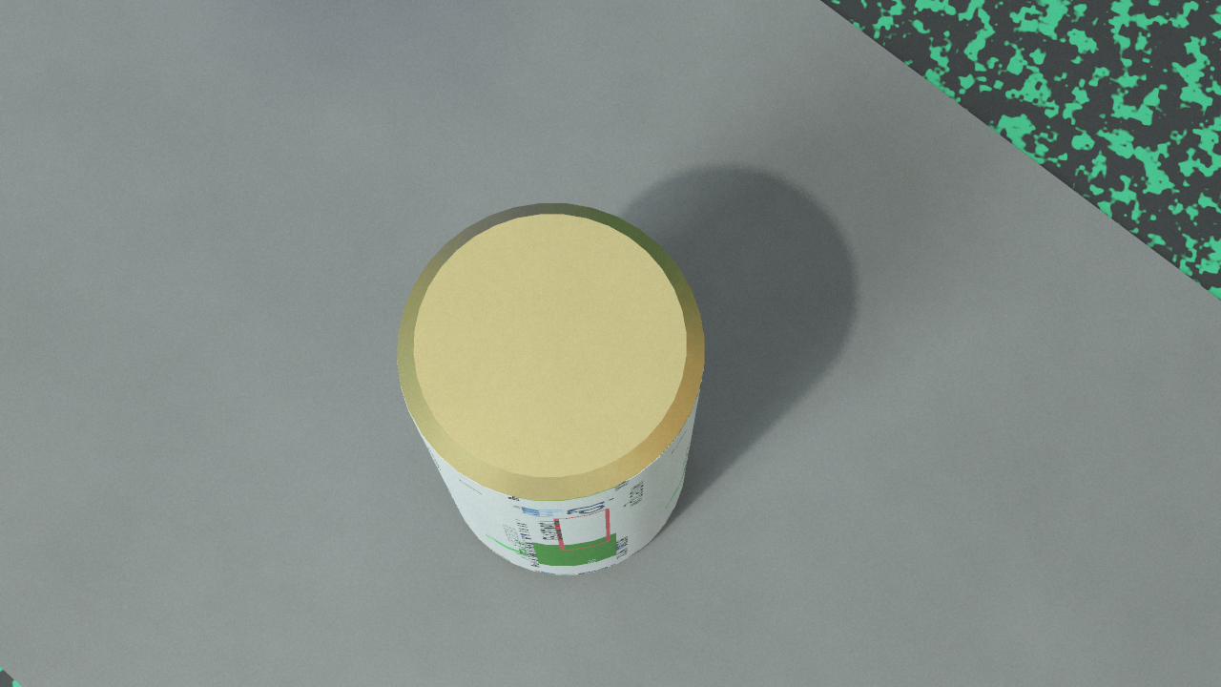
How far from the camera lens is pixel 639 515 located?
1.396ft

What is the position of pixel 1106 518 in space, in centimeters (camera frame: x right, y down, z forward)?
(13.7, 4.8, 48.7)

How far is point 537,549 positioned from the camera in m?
0.438

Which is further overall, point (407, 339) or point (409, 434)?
point (409, 434)

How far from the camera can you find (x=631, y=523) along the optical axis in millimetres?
428

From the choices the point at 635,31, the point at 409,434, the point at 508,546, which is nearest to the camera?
the point at 508,546

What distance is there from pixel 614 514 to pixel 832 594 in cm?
10.3

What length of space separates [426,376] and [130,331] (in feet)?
0.535

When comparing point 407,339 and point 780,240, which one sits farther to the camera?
point 780,240

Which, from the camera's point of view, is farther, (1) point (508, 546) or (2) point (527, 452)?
(1) point (508, 546)

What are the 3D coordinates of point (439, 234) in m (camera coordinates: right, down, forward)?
(-0.049, -0.032, 0.510)

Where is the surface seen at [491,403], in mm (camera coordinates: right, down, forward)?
(-25, 13, 372)

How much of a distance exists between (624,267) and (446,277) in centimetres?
3.8

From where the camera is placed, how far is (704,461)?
492 mm

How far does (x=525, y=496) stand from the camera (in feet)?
1.214

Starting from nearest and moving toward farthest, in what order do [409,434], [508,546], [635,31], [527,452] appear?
[527,452] < [508,546] < [409,434] < [635,31]

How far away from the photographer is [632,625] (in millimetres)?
480

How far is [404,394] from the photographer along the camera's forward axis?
0.376 m

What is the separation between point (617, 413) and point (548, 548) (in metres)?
0.074

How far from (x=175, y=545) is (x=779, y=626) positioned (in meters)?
0.167

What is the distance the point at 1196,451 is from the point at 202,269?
28.5cm

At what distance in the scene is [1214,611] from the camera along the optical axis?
481 mm

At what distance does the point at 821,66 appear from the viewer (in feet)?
1.718
